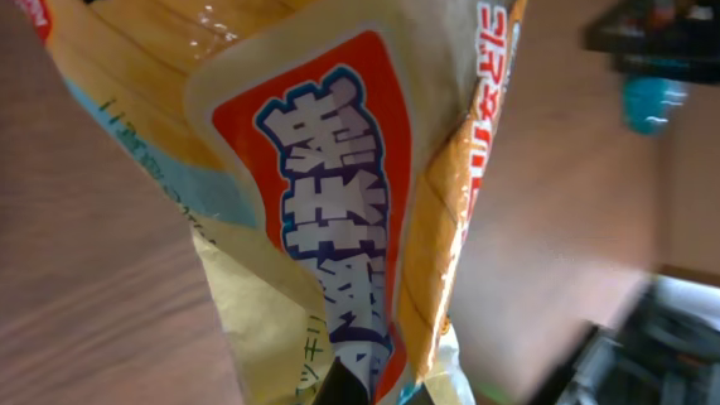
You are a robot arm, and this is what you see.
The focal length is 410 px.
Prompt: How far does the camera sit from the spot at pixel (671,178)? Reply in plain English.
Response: It's about 74.6 cm away.

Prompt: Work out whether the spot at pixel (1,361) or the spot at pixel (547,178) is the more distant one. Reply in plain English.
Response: The spot at pixel (547,178) is deeper.

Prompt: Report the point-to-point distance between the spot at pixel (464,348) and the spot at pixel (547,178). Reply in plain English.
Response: approx 20.3 cm

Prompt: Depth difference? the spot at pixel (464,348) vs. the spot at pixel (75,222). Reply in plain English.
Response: The spot at pixel (464,348) sits 19.5 cm further back.

